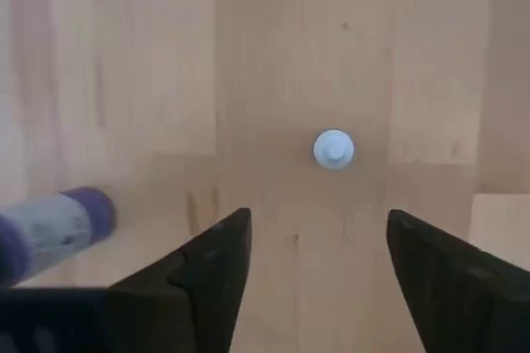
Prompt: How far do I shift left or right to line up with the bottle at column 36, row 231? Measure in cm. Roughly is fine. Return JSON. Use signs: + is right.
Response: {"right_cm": -12}

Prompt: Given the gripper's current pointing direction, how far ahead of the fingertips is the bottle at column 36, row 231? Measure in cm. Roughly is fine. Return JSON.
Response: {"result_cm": 2}

